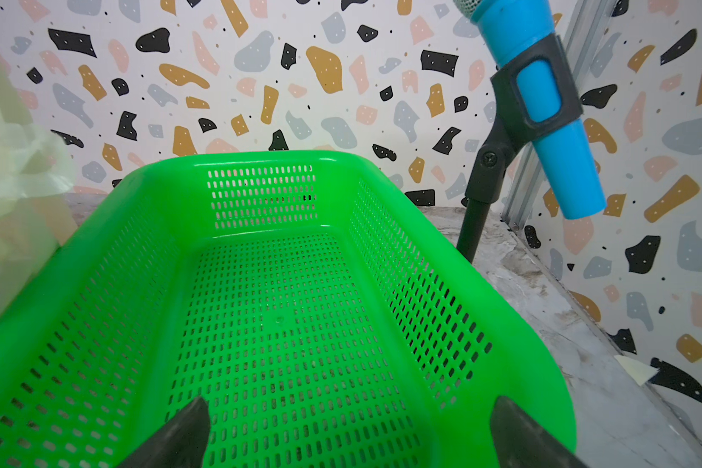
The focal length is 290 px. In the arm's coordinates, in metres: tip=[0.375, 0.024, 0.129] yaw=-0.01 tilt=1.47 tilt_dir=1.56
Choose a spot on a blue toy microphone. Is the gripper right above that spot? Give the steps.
Blue toy microphone: at (540, 110)
Spot straight below the gripper: below the image
Gap right in the image ~ 0.107 m
Gap up in the image ~ 0.125 m
Image right, in the arm's axes = (cos(yaw), sin(yaw)) = (cos(-0.01), sin(-0.01)) = (1.000, -0.010)
Image up, in the arm's axes = (-sin(yaw), cos(yaw)) = (0.010, 1.000)
Move = gap right * image right + gap up * image up = 0.107 * (1.000, -0.010) + 0.125 * (0.010, 1.000) = (0.108, 0.124) m
Goal = tip + move = (0.375, 0.024) + (0.108, 0.124) = (0.483, 0.148) m
Length of the move = sqrt(0.108**2 + 0.124**2) = 0.164 m
Lined up (within 0.02 m)? 0.164 >= 0.02, so no
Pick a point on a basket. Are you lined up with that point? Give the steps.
Basket: at (256, 280)
Spot straight below the gripper: below the image
Gap right in the image ~ -0.095 m
Gap up in the image ~ 0.195 m
Image right, in the arm's axes = (cos(yaw), sin(yaw)) = (cos(-0.01), sin(-0.01)) = (1.000, -0.010)
Image up, in the arm's axes = (-sin(yaw), cos(yaw)) = (0.010, 1.000)
Move = gap right * image right + gap up * image up = -0.095 * (1.000, -0.010) + 0.195 * (0.010, 1.000) = (-0.093, 0.196) m
Goal = tip + move = (0.375, 0.024) + (-0.093, 0.196) = (0.282, 0.220) m
Length of the move = sqrt((-0.093)**2 + 0.196**2) = 0.217 m
Lined up (within 0.02 m)? 0.217 >= 0.02, so no
